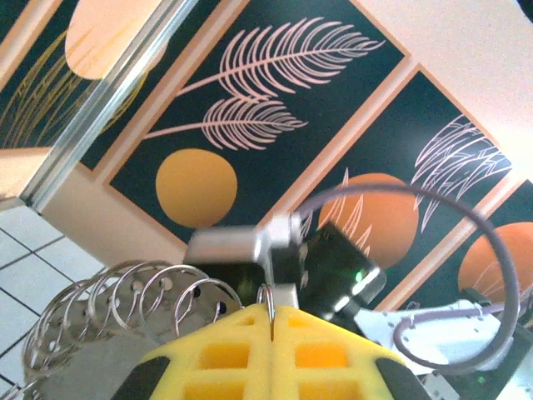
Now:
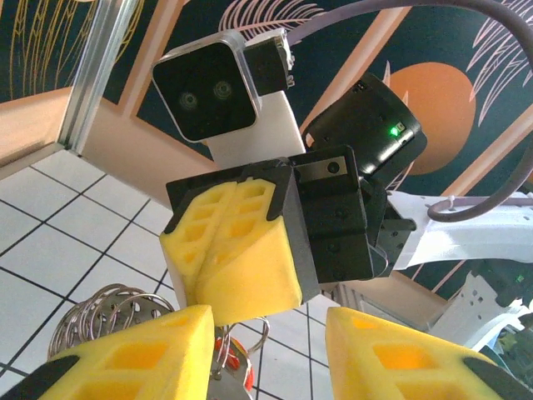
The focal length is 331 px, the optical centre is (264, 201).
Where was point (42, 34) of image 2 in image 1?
[41, 98]
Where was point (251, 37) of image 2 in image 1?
[231, 130]
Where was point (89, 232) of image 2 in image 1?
[33, 293]
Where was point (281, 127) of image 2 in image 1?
moved
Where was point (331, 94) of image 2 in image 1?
[297, 188]
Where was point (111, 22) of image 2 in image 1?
[106, 99]
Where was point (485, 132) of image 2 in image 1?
[427, 238]
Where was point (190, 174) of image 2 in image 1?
[151, 247]
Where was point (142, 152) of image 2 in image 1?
[106, 220]
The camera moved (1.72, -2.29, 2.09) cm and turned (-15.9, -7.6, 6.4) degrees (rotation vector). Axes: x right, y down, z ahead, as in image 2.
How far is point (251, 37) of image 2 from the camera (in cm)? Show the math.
Same point in image 1: (231, 130)
Lens distortion: small
Corrected for the turn = (231, 130) rotated by (15.9, 7.6, -6.4) degrees = (260, 28)
Shift in x = 260 - 251 = 9 px, too small to triangulate
Depth ≈ 61.5 cm
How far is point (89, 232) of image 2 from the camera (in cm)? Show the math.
Same point in image 1: (33, 293)
Lens distortion: small
Corrected for the turn = (33, 293) rotated by (15.9, 7.6, -6.4) degrees = (106, 216)
Shift in x = 106 - 89 = 17 px
Pixels from centre = 106 - 264 = -158 px
Depth = (focal length · move right - pixels from centre · move ahead) / shift = (331 · 1.72 - (-158) · 2.09) / 17 = (569.32 - (-330.22)) / 17 = 899.54 / 17 = 52.9 cm
